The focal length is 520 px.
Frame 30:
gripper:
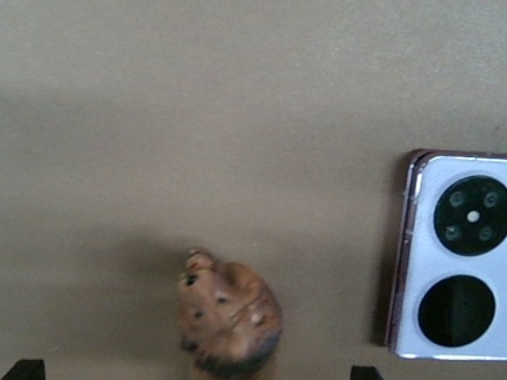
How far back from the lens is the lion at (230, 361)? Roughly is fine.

183 mm

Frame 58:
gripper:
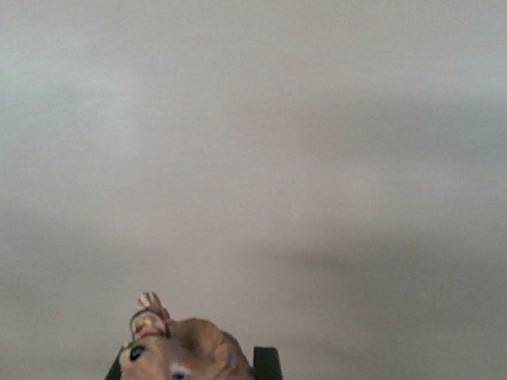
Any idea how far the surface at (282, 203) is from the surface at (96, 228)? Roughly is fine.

101 mm

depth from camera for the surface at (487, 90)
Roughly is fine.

261 mm

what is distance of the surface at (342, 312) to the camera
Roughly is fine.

281 mm

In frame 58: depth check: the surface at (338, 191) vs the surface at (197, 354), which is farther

the surface at (338, 191)

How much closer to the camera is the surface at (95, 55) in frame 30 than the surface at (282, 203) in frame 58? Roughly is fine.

81 mm

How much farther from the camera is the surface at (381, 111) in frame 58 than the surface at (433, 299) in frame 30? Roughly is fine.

62 mm

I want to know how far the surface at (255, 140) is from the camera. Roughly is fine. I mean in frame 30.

202 mm

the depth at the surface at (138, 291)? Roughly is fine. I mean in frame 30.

211 mm

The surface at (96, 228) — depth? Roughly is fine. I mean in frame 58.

278 mm

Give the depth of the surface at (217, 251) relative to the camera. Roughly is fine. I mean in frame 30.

210 mm

